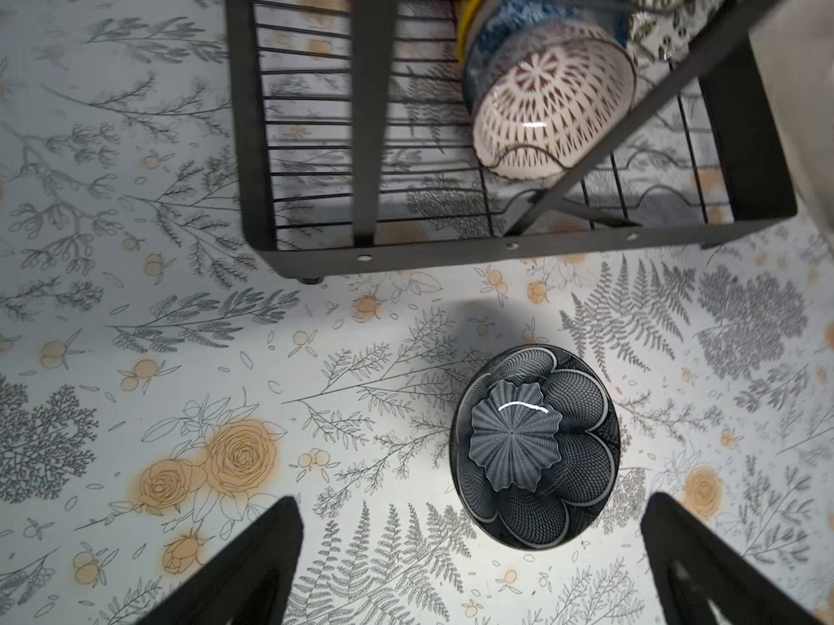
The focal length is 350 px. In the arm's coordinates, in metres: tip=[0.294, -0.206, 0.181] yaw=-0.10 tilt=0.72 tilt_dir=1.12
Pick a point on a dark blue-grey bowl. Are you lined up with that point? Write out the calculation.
Dark blue-grey bowl: at (532, 449)
Going straight down, the gripper lands at: (402, 433)
Offset right in the image ≈ 0.093 m
Offset up in the image ≈ -0.013 m
Image right, in the arm's axes = (cos(yaw), sin(yaw)) = (cos(-0.10), sin(-0.10)) = (0.995, -0.100)
Image up, in the arm's axes = (-sin(yaw), cos(yaw)) = (0.100, 0.995)
Move = offset right * image right + offset up * image up = 0.093 * (0.995, -0.100) + (-0.013) * (0.100, 0.995) = (0.091, -0.022) m
Goal = tip + move = (0.294, -0.206) + (0.091, -0.022) = (0.385, -0.228) m
Length of the move = sqrt(0.091^2 + (-0.022)^2) = 0.094 m
Lined up (within 0.02 m)? 0.094 >= 0.02, so no
